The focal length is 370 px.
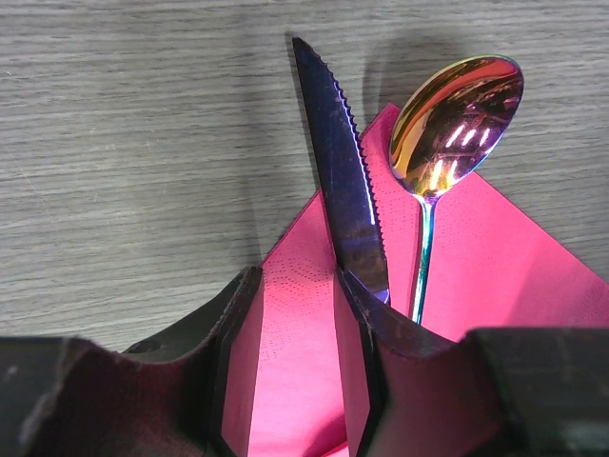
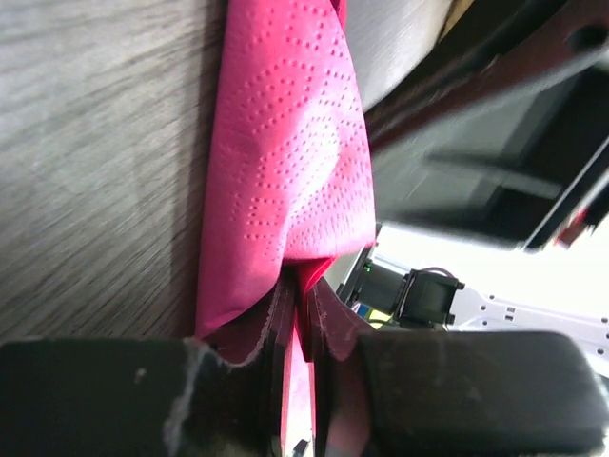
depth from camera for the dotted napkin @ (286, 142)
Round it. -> About 0.07 meters
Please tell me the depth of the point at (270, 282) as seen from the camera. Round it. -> About 0.10 meters
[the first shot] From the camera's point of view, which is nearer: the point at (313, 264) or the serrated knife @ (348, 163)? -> The serrated knife @ (348, 163)
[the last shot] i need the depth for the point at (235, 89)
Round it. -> About 0.07 meters
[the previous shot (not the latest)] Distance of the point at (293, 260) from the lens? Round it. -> About 0.15 meters
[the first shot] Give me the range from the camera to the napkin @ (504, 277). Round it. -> About 0.17 meters
